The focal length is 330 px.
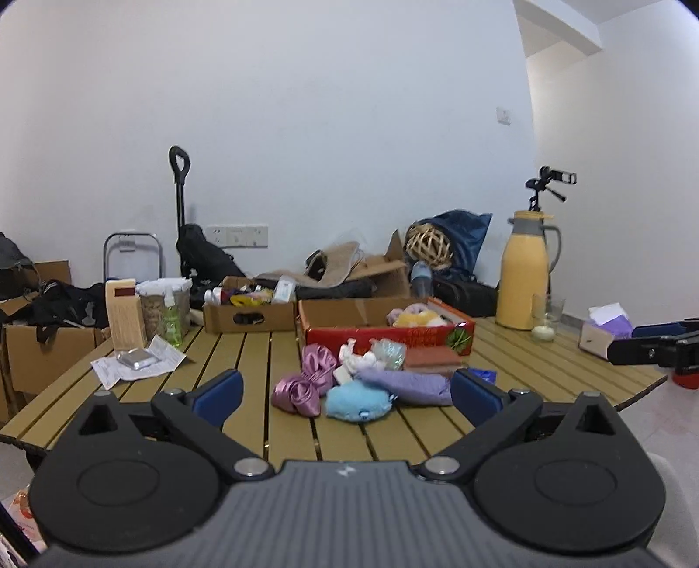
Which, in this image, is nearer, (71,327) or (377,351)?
(377,351)

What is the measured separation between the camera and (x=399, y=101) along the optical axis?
1.280m

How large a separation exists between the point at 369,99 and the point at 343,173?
374mm

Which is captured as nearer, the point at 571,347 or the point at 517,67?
the point at 571,347

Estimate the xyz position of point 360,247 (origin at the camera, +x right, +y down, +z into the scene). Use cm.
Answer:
(5.0, -17.5, 130.7)

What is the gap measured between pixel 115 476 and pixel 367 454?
327 mm

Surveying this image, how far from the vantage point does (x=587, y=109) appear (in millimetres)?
1807

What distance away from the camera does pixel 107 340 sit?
0.604 m

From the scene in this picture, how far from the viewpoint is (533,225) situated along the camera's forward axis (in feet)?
2.419

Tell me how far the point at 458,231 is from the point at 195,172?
1102 millimetres

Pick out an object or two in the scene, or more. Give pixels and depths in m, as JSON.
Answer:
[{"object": "shiny green packet", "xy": [389, 350], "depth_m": 0.520}, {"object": "slatted wooden table", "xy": [245, 350], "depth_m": 0.623}]

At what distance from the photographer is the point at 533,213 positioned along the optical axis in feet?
2.417

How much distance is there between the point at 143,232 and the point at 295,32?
3.638ft

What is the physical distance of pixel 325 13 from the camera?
1.118 meters

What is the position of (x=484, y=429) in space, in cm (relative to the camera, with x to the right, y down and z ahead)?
(3.5, 3.5, 7.3)

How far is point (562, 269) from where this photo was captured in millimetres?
2298

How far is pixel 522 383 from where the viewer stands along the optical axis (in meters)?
0.481

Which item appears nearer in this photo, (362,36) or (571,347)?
(571,347)
